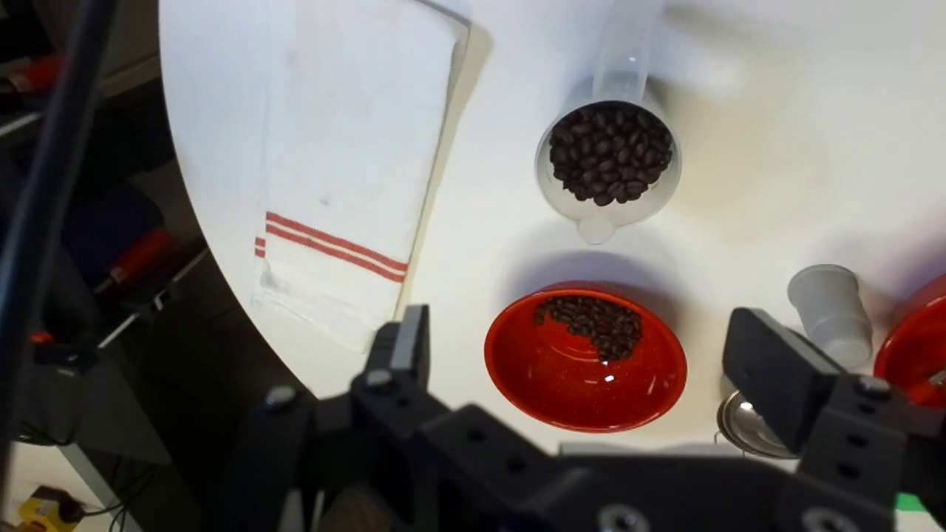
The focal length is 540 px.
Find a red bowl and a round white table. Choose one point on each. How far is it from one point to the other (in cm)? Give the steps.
Red bowl: pixel (562, 392), depth ≈ 51.8 cm
Round white table: pixel (473, 244), depth ≈ 47.8 cm
Gap in the image plane ≈ 16.4 cm
Depth gap = 51.8 − 47.8 = 4.0 cm
Total distance = √(gap in the image plane² + depth gap²) = √(16.4² + 4.0²) = 16.9 cm
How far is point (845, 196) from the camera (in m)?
0.378
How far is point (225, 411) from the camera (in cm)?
221.3
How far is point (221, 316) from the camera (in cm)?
194.3
